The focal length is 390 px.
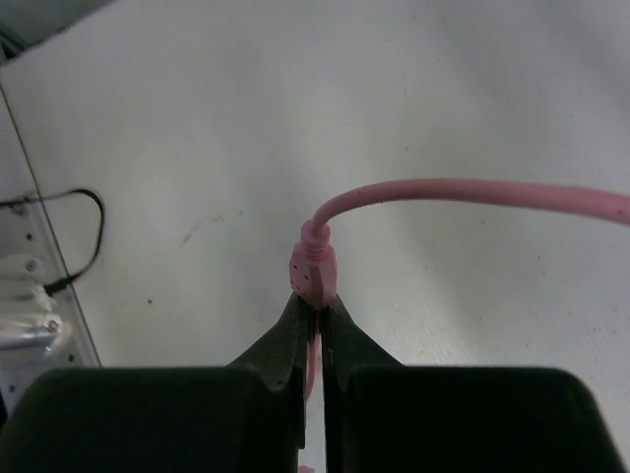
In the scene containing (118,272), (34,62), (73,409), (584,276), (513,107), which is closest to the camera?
(73,409)

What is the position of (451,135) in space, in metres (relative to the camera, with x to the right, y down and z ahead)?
(0.110, -0.086, 0.322)

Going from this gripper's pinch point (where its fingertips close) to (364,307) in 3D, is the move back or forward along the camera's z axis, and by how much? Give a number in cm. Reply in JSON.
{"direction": "forward", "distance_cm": 16.3}

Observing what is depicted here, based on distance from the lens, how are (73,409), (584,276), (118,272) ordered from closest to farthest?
(73,409), (584,276), (118,272)

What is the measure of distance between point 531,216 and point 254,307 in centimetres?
23.5

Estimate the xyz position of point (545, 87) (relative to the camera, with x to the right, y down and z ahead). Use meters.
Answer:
(0.187, -0.126, 0.317)

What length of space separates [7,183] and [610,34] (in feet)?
1.792

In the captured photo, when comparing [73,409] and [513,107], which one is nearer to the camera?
[73,409]

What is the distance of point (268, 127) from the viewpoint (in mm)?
344

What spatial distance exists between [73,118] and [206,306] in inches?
8.98

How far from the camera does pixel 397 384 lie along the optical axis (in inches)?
1.30

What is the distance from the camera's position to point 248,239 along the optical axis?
332 mm

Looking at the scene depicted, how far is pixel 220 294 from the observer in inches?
12.94

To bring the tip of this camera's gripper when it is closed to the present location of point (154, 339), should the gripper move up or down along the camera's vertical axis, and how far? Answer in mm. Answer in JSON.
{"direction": "down", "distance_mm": 63}

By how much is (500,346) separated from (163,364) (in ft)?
0.897

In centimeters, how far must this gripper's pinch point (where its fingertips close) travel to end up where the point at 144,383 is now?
11.7

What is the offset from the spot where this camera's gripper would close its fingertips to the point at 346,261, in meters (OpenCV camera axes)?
(0.023, -0.005, 0.170)

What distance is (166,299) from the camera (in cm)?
33.4

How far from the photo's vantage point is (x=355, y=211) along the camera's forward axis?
1.061 feet

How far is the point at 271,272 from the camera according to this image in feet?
1.069

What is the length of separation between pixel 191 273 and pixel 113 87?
0.657 ft

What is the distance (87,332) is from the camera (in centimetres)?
33.7

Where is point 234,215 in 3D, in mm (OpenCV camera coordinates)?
(-74, -21, 337)

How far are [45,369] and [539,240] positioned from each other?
0.420 m

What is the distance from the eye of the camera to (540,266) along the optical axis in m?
0.298

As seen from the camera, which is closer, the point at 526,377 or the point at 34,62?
the point at 526,377

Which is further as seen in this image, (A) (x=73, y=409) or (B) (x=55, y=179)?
(B) (x=55, y=179)
